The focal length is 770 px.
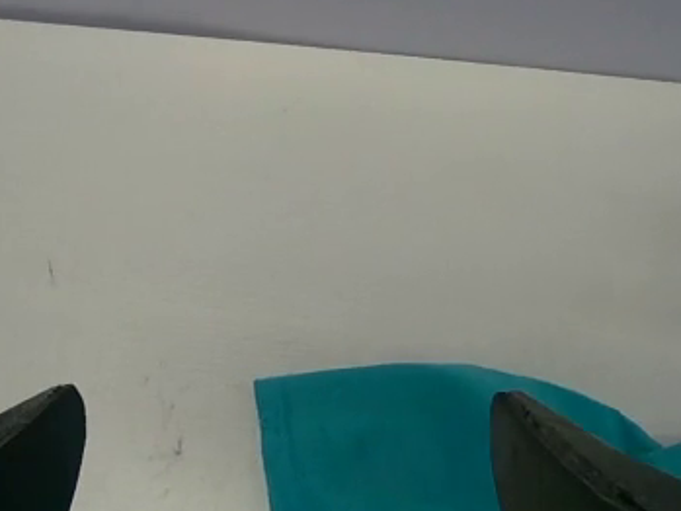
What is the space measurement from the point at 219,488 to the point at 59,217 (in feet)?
0.64

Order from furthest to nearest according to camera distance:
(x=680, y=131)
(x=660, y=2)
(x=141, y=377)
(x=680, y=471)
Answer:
(x=680, y=131), (x=660, y=2), (x=141, y=377), (x=680, y=471)

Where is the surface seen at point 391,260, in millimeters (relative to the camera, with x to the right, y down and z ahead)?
(29, 3, 450)

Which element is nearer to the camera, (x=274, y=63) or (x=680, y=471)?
(x=680, y=471)

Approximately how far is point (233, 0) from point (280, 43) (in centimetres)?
4.5

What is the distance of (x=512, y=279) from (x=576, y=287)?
0.121 feet

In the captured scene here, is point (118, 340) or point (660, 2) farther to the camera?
point (660, 2)

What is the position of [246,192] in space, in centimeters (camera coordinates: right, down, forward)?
(-5.7, -3.8, 47.2)

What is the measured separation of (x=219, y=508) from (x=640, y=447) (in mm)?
214

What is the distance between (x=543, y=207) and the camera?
0.47 meters

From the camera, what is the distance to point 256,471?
39.0cm

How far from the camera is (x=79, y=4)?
515 mm

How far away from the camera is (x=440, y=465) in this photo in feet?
1.25

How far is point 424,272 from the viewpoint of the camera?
1.465 ft

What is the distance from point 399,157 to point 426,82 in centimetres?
6.2

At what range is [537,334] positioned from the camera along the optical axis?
429mm

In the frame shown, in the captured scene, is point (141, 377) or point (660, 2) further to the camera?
point (660, 2)

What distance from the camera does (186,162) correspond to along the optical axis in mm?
481

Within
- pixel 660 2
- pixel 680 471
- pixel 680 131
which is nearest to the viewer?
pixel 680 471

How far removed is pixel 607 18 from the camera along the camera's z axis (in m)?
0.47

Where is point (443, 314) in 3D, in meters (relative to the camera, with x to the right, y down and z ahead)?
(0.058, 0.034, 0.434)

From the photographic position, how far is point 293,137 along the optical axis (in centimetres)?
49.1
